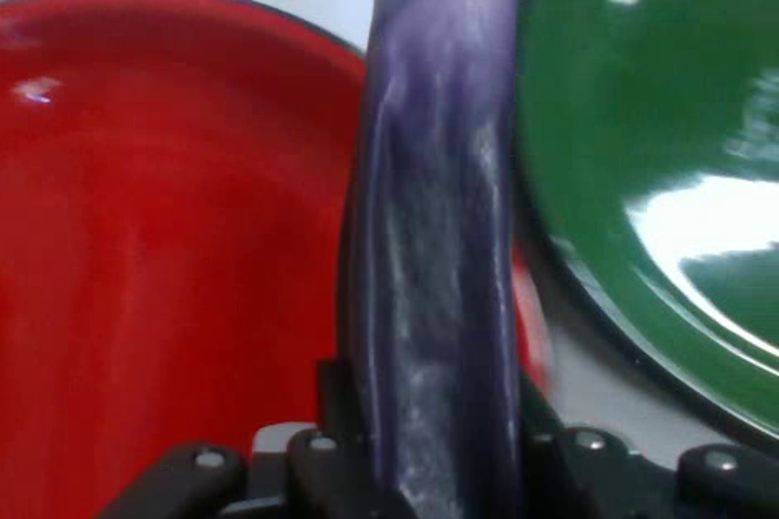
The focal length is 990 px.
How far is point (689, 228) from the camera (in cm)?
29.0
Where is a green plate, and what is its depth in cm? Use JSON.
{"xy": [662, 152], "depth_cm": 29.9}
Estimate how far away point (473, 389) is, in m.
0.155
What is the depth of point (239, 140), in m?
0.310
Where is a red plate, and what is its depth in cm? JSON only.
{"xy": [137, 282], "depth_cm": 30.1}
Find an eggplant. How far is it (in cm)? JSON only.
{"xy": [435, 252], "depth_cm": 16.3}
